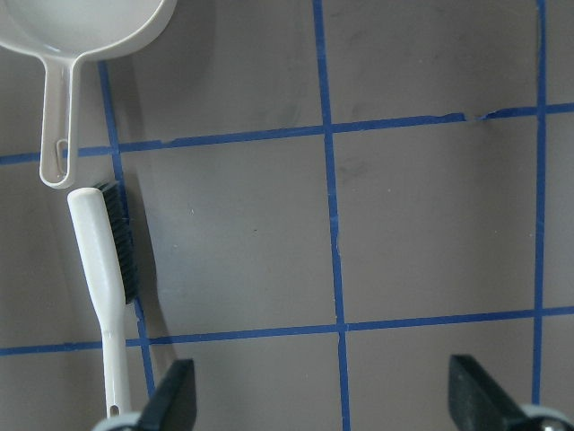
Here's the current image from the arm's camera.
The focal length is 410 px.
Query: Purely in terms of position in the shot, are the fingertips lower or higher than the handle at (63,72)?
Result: Lower.
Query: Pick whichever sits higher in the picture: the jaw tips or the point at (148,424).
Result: The jaw tips.
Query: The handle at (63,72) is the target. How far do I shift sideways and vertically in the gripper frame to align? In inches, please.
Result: Left by 9.3 in; up by 6.9 in.
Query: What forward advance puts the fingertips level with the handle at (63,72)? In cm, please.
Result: 26.7 cm.
